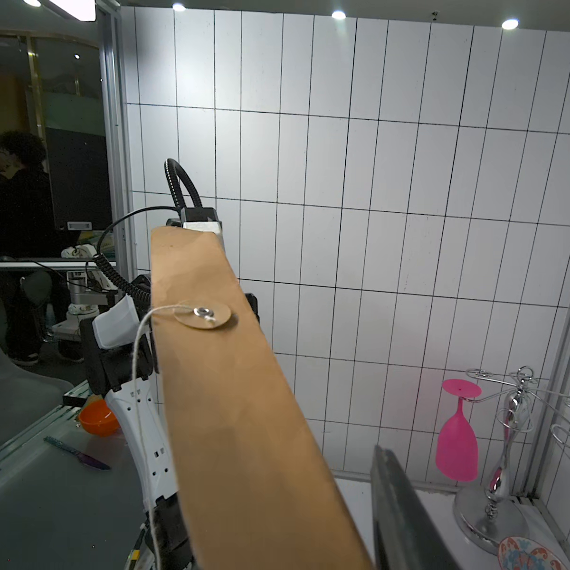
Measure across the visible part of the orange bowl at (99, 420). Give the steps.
True size ≈ 9.6 cm
Opposite edges: (88, 404), (107, 435)
Size in pixels = √((107 − 88)² + (435 − 404)²) = 36 px
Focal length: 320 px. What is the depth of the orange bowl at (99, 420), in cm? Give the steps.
Distance = focal length × true size / size in pixels = 320 × 9.6 / 36 = 85.3 cm
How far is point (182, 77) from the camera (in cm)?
65.2
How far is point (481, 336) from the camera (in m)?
0.744
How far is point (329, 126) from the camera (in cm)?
65.6
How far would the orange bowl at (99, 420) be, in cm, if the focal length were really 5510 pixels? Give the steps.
Distance = focal length × true size / size in pixels = 5510 × 9.6 / 36 = 1469.3 cm
